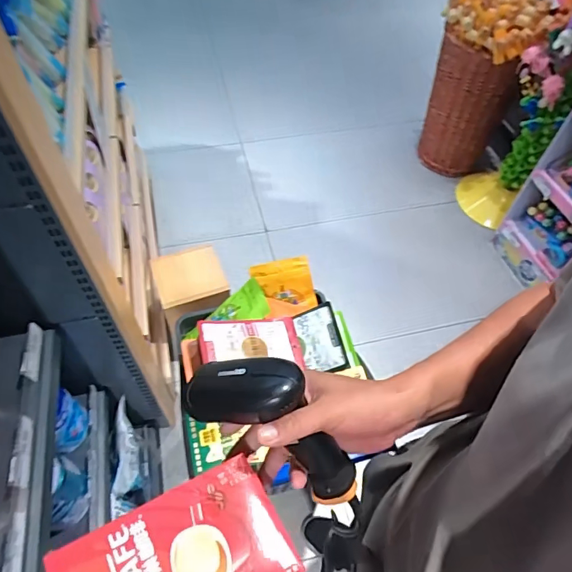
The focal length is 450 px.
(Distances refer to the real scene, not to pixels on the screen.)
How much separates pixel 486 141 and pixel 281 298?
4.811 feet

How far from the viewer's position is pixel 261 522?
34.0 cm

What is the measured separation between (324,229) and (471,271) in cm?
67.8

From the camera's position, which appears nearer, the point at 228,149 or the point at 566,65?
the point at 566,65

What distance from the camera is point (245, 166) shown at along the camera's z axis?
200.4cm

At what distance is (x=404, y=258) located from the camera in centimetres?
196.4

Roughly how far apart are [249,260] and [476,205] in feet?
3.46

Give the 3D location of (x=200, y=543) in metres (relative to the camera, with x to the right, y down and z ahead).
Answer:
(-0.062, 0.187, 0.324)

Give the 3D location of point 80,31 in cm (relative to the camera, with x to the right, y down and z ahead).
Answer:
(-46.0, -57.0, 100.0)

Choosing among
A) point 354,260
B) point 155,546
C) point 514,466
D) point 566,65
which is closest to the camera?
point 514,466

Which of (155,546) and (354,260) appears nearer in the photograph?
(155,546)

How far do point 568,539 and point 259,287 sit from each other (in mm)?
885

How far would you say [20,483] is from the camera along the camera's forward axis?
2.048 ft

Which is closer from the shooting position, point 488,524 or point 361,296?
point 488,524

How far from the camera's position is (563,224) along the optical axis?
163.4 centimetres

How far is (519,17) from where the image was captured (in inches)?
58.63

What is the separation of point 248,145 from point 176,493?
191.3cm

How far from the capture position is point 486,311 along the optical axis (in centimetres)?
194.7

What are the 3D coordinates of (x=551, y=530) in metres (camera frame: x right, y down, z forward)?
(0.138, 0.128, 0.233)

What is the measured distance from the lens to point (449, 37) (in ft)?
5.35

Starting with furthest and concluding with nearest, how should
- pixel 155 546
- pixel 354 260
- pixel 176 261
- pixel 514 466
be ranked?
1. pixel 354 260
2. pixel 176 261
3. pixel 155 546
4. pixel 514 466

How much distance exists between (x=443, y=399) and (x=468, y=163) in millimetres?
1935

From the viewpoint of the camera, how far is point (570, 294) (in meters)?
0.31
